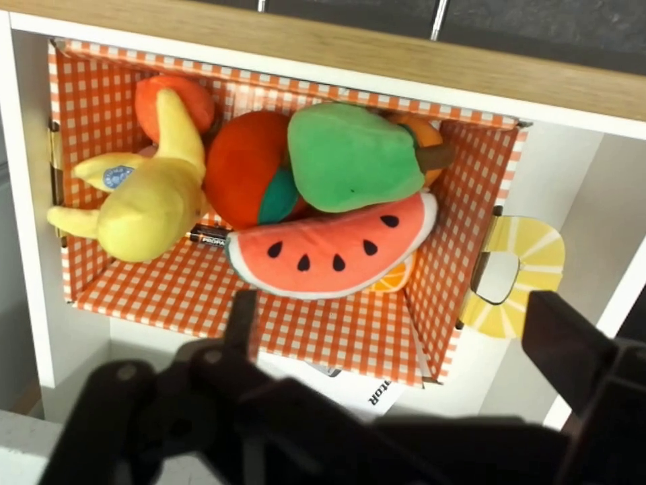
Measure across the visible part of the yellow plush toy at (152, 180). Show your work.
Real span ≈ 9.9 cm
Endpoints: (88, 237), (200, 138)
Apparent span = √((200 − 88)² + (237 − 138)²) = 149 px
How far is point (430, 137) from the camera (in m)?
0.30
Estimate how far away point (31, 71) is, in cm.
32.3
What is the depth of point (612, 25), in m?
0.89
